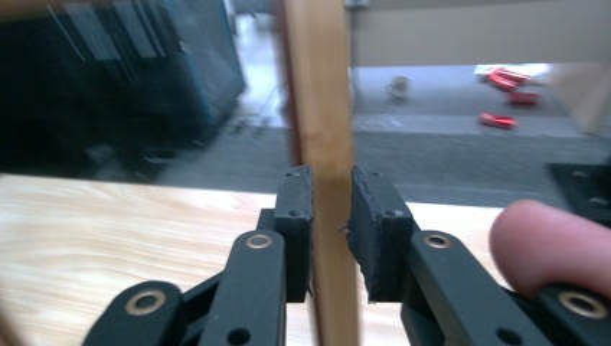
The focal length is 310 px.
depth of the mug at pixel x=395, y=87 = 1.86 m
less depth (the point at x=170, y=160 vs the point at x=157, y=203) = the point at x=157, y=203
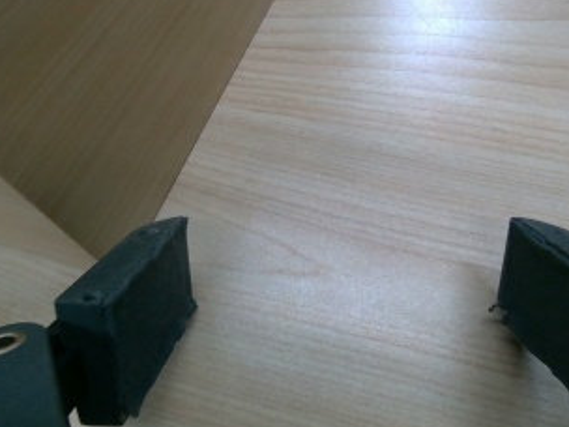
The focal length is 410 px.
depth of the box wall at pixel x=75, y=94 = 0.08 m
less depth (the point at x=536, y=62 vs the point at x=371, y=246) = the point at x=371, y=246
